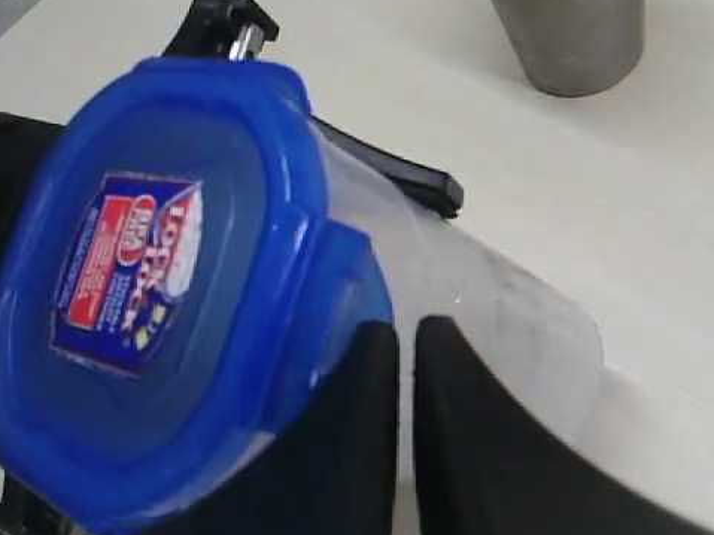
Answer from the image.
Need depth of the lid at pixel (157, 306) from the camera. [centimetres]
Depth: 13.2 centimeters.
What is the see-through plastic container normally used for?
It is normally used for storing food.
Point (510, 49) closer than 20 centimeters to the lens? True or false?
false
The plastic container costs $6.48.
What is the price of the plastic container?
$6.48
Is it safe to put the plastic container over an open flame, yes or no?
No
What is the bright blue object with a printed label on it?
A plastic lid
Depth of point (658, 164) from the viewer in centimetres?
Estimated at 32.9 centimeters.
Check whether the distance from the camera to point (275, 12) is below 100 centimeters. True or false?
true
